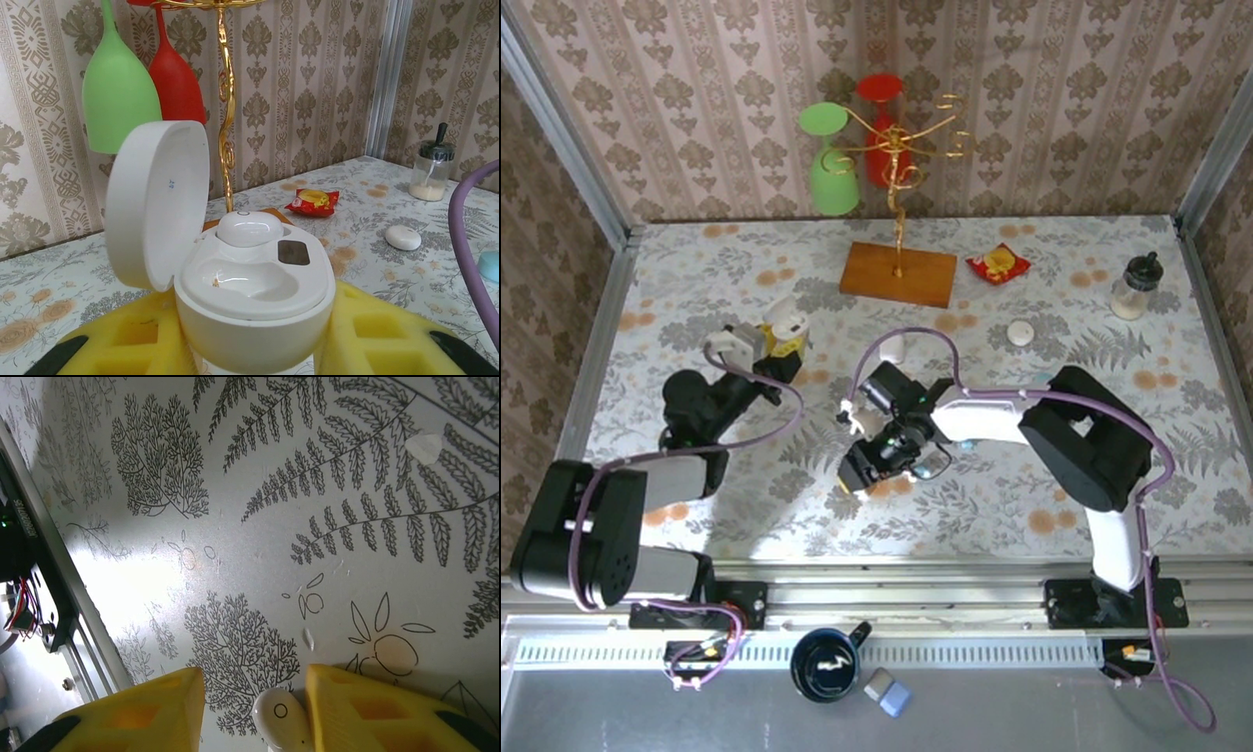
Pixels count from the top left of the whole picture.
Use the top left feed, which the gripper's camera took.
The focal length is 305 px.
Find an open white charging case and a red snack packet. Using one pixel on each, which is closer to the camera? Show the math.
Open white charging case: at (257, 308), depth ≈ 5.9 cm
Red snack packet: at (314, 201), depth ≈ 53.9 cm
Depths: 5.9 < 53.9
Closer: open white charging case
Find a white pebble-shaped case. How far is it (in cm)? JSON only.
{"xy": [403, 236], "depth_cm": 44.7}
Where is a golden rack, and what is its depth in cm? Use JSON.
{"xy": [230, 104], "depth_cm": 34.1}
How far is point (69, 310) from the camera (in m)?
0.337
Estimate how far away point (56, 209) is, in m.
0.451
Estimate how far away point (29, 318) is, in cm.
32.6
